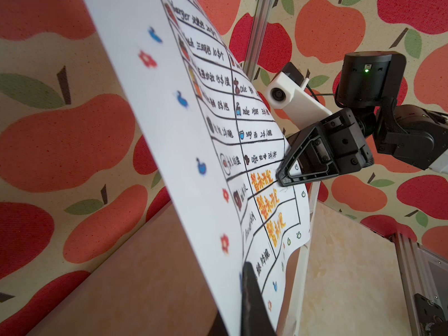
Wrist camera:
Need the vertical delta between the gripper's pointing axis and the hand-drawn menu in tool coordinates.
1) down 2.0 inches
2) up 2.0 inches
2
Left of the end effector or right of it, where's the hand-drawn menu?
1) left
2) right
1
